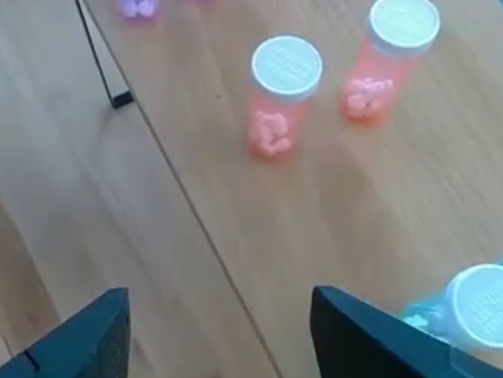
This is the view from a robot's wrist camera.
How far sideways, vertically and forward or back is the bottle at column 403, row 20 from the tool tip, in meters? Roughly is fine. Number only. Positive means left and up and forward.
Answer: [-0.07, 0.06, 0.11]
Estimate how much forward motion is left before the fingertips draw even with the white cap at column 286, row 64. Measure in meters. Roughly is fine. Number only.
Answer: 0.10
Do the fingers need to come up or go down in the wrist cam's view to aim at the white cap at column 286, row 64?
Answer: up
does the gripper need to shift right to line up with the white cap at column 286, row 64
Reply YES or NO.
Answer: YES
